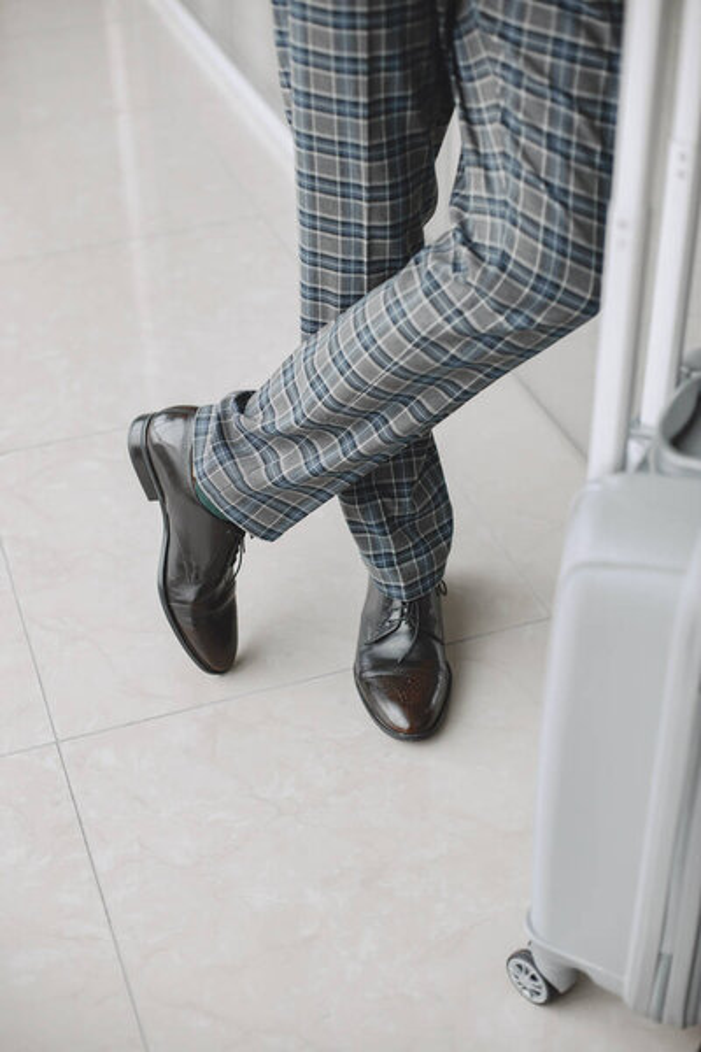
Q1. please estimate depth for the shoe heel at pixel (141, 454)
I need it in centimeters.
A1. ~203.7 cm

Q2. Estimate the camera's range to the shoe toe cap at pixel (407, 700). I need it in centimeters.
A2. ~204.7 cm

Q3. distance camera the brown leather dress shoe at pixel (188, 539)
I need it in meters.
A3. ~2.046 m

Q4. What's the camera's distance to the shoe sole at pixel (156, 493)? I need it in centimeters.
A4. ~206.4 cm

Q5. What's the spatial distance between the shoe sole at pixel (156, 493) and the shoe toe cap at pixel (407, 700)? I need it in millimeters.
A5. ~331 mm

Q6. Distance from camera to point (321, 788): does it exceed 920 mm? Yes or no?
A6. yes

